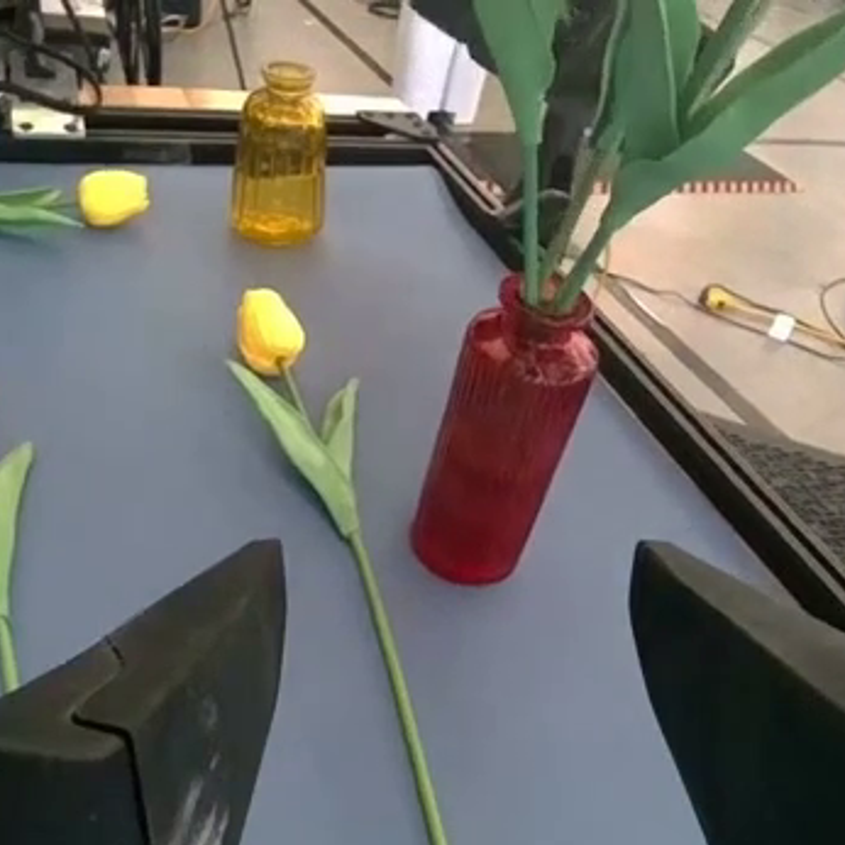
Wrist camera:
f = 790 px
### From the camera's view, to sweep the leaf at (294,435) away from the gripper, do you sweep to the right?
no

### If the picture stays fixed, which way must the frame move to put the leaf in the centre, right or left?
left

